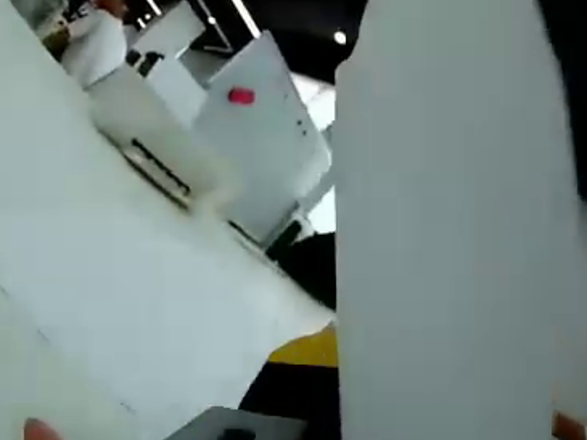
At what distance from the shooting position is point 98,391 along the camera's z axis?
0.12 metres

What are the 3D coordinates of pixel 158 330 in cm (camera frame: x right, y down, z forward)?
(-9.6, 7.8, 21.6)

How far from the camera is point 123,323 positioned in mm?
185

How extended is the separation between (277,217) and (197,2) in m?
4.75

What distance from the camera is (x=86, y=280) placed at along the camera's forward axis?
186mm

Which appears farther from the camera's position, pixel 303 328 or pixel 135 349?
pixel 303 328

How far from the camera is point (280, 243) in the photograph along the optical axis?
1608 mm

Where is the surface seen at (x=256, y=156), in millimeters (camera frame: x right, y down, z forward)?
(-159, -264, 1418)

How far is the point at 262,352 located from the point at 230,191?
635 millimetres

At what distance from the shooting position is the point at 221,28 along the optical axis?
4884 millimetres

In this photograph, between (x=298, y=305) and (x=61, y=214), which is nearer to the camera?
(x=61, y=214)

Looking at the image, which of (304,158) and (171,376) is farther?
(304,158)

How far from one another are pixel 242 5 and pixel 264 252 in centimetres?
359.1

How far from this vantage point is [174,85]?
95.1 centimetres

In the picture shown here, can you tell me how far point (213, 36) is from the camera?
5011 mm

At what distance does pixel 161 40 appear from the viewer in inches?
180.12

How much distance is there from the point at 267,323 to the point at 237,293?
0.221ft

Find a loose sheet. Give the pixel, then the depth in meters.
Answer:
[127,301], 0.213 meters
